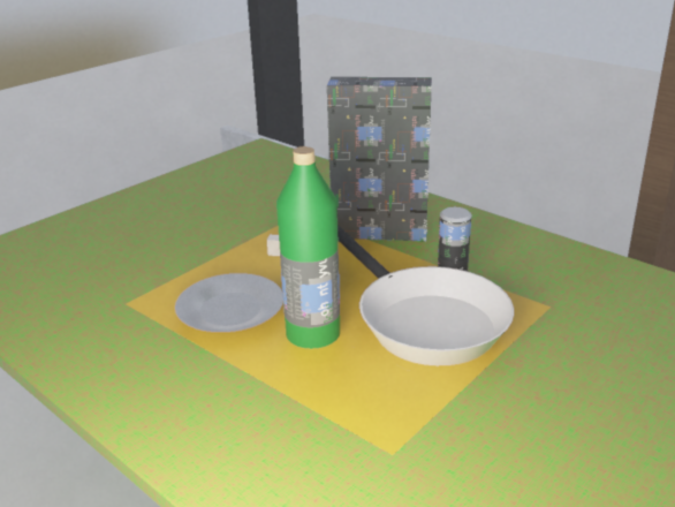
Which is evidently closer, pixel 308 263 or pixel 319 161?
pixel 308 263

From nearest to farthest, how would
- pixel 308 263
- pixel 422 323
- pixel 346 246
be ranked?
pixel 308 263 < pixel 422 323 < pixel 346 246

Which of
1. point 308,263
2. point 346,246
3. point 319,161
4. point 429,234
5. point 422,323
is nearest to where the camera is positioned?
point 308,263

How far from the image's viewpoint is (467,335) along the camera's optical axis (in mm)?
1181

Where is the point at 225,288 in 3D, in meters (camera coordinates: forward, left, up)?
(1.316, 0.197, -0.061)

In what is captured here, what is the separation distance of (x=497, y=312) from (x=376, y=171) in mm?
367

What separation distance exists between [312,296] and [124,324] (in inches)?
13.40

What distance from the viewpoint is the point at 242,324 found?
1.219 meters

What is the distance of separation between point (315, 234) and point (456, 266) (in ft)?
1.066

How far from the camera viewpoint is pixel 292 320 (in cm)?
115.7

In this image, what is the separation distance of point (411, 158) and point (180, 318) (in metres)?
0.510

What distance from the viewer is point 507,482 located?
0.920 meters

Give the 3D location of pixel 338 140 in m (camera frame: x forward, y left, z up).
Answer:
(1.385, -0.001, 0.209)

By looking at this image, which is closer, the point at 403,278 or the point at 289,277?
the point at 289,277

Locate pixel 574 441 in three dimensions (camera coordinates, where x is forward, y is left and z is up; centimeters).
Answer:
(97.8, -30.7, -24.5)

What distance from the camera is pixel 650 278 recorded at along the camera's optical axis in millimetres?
1325

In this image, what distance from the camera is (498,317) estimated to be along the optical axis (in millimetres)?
1200

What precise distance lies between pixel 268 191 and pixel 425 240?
413mm

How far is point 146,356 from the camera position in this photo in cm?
116.3

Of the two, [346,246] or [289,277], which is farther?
[346,246]

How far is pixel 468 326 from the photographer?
3.947 feet

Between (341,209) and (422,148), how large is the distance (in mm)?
199

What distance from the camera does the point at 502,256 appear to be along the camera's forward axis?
140.7 cm
